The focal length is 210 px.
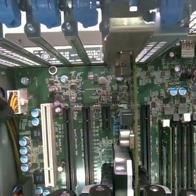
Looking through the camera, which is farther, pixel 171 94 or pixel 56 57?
pixel 171 94

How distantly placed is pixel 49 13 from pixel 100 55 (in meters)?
0.085

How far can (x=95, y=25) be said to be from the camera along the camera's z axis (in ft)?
0.369

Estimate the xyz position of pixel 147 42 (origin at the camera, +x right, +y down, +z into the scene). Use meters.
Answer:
(0.031, -0.034, 0.128)

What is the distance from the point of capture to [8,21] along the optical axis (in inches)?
4.19

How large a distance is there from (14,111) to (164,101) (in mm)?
149

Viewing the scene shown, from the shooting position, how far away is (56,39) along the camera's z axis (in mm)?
127

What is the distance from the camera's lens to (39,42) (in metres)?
0.128

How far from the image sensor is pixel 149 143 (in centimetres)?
21.6

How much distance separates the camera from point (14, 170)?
0.224 metres

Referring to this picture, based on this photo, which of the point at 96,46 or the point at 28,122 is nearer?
the point at 96,46

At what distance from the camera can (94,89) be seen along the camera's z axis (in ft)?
0.726

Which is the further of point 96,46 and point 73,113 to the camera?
point 73,113

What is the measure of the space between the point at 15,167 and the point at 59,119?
7.1 cm

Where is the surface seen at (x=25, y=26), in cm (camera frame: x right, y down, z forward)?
(-3.8, -3.8, 11.3)

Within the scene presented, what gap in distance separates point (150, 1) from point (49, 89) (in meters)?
0.141

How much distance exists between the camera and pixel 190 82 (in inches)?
8.47

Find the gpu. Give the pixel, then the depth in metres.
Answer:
[122, 181], 0.124 metres

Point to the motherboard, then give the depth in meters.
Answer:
(100, 110), 0.221 meters
